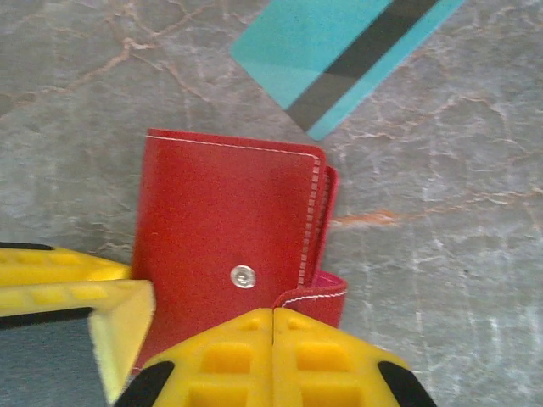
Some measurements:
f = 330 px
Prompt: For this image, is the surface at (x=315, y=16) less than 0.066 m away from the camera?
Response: no

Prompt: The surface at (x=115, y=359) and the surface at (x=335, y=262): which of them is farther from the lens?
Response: the surface at (x=335, y=262)

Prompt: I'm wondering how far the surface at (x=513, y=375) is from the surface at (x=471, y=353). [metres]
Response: 0.016 m

